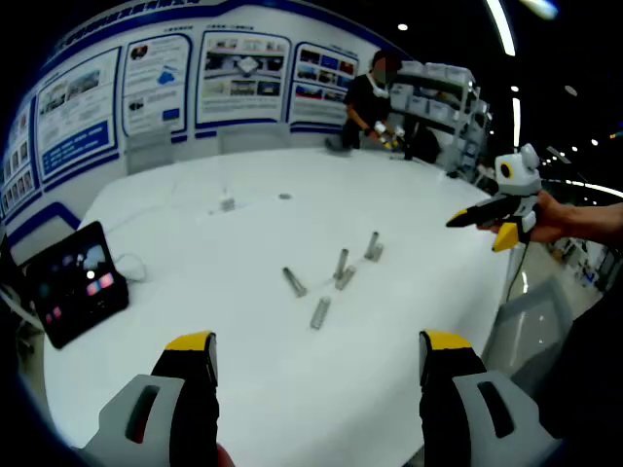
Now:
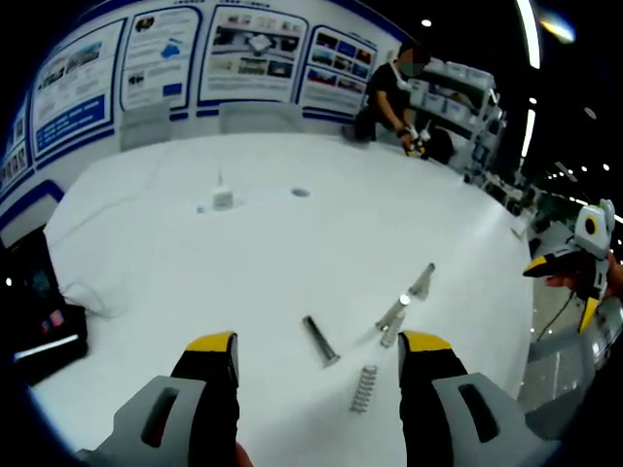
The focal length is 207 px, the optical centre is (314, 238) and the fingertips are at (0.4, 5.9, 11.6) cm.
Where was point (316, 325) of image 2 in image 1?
[291, 272]
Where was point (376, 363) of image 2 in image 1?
[330, 296]
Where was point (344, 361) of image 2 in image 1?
[309, 295]
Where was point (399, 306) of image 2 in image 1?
[344, 257]
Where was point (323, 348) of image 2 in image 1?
[295, 287]
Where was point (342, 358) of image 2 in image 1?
[308, 293]
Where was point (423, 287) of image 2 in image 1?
[375, 253]
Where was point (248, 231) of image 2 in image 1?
[247, 223]
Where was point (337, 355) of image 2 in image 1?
[305, 291]
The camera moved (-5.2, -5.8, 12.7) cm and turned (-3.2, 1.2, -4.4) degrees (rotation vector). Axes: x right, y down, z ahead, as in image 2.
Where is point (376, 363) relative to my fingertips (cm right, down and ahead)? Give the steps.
In image 1: (330, 296)
Lens distortion: too large to triangulate
Estimated depth ≈ 18.8 cm
Right of the camera ≈ 6.7 cm
Down from the camera ≈ 13.6 cm
From the fingertips = (right, down, depth) − fingertips = (6.7, 13.6, 18.8) − (0.4, 5.9, 11.6) = (6.3, 7.7, 7.2) cm
Between the fingers? no
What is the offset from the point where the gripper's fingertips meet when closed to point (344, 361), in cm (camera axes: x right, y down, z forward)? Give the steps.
In image 1: (309, 295)
Lens distortion: too large to triangulate
Estimated depth ≈ 18.6 cm
Right of the camera ≈ 3.0 cm
Down from the camera ≈ 12.8 cm
From the fingertips = (right, down, depth) − fingertips = (3.0, 12.8, 18.6) − (0.4, 5.9, 11.6) = (2.6, 6.9, 7.0) cm
Between the fingers? no
